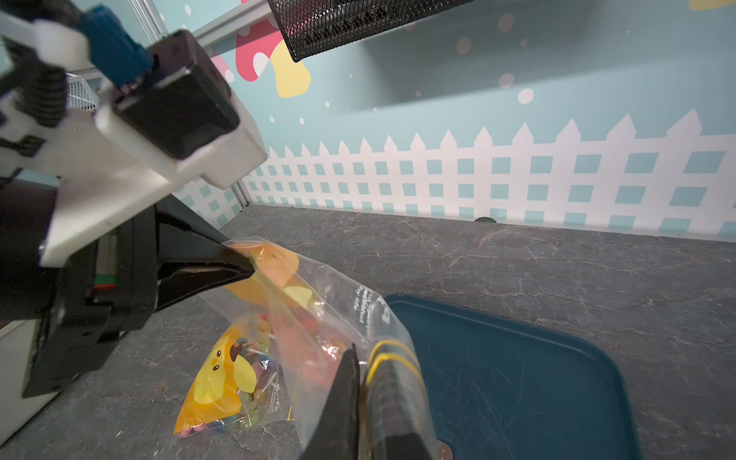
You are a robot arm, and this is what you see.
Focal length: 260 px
[request] Sideways distance, fingertips to the ziploc bag near (236, 396)?
[reply] Left: 15.4 centimeters
[request] fingertips to the blue tray near (527, 391), full move in tool frame pls
[reply] Right: 17.2 centimeters, down: 18.0 centimeters and forward: 10.6 centimeters
[request] How far into the scene is the ziploc bag near (236, 396), counting from the camera?
[reply] 31.1 centimeters
